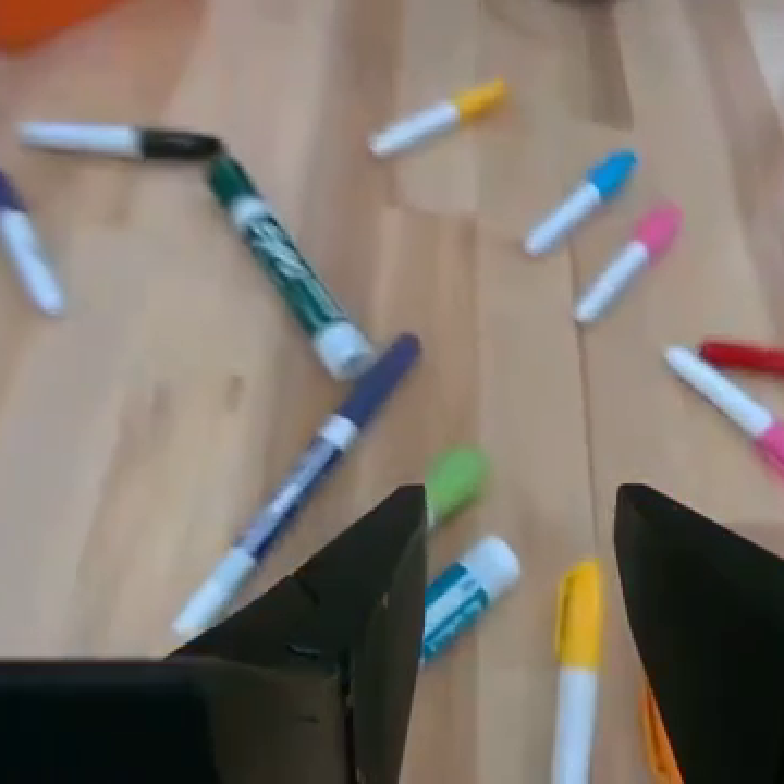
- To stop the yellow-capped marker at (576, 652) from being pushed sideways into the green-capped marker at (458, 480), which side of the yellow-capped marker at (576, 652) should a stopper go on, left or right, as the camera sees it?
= left
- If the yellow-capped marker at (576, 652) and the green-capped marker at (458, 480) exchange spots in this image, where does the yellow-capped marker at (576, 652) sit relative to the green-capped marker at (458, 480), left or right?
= left
